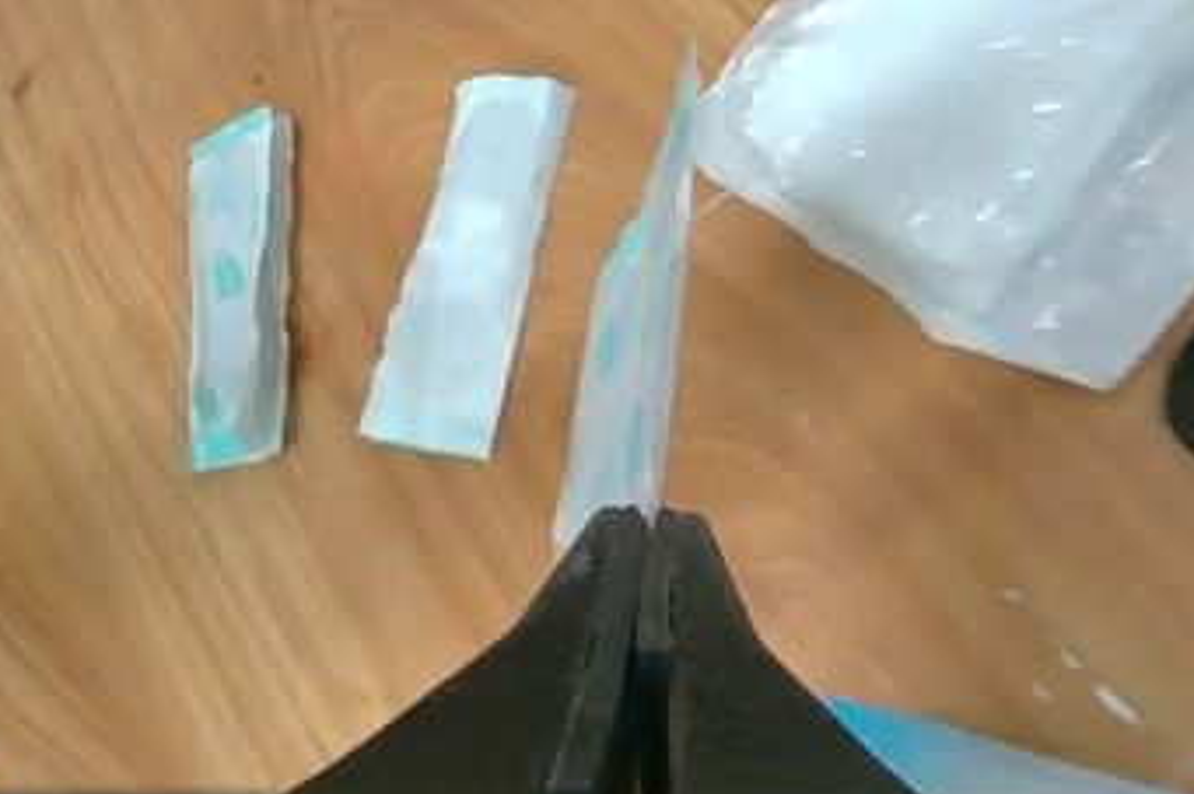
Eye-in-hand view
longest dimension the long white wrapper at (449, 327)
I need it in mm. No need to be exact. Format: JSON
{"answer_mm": 88}
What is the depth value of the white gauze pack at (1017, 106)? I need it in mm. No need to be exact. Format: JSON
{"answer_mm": 291}
